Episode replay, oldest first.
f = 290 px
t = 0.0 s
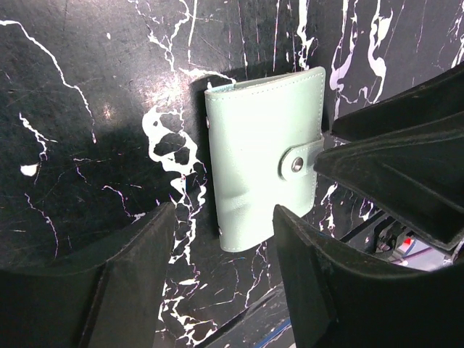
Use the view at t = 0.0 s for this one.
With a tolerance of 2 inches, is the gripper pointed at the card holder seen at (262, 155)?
Yes.
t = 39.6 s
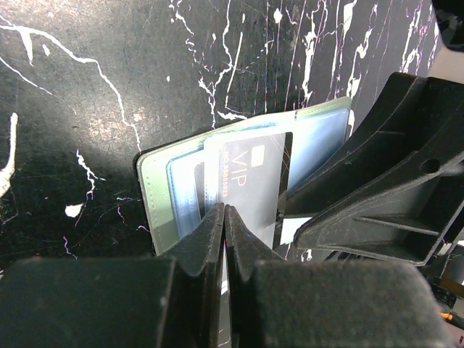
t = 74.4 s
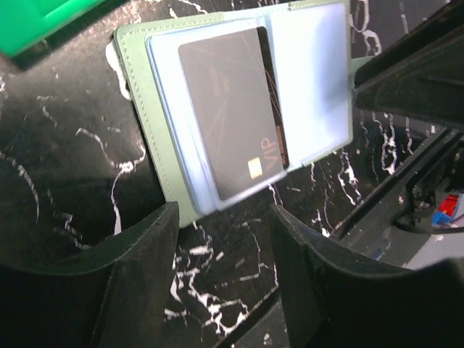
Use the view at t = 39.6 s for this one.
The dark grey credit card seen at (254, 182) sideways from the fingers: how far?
Right: 0.7 inches.
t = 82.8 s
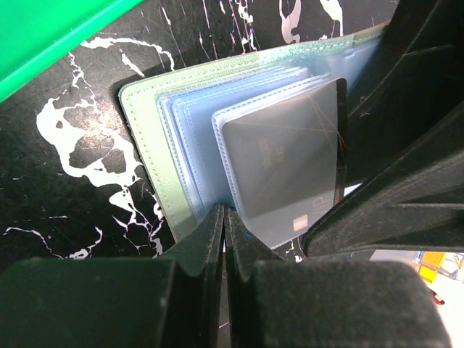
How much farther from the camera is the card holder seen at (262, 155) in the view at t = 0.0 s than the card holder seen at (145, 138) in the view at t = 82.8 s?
1.7 inches.
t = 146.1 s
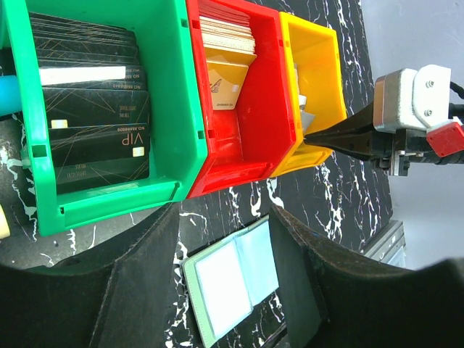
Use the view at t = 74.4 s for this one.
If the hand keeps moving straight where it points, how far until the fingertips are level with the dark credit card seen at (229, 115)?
Approx. 1.7 inches.
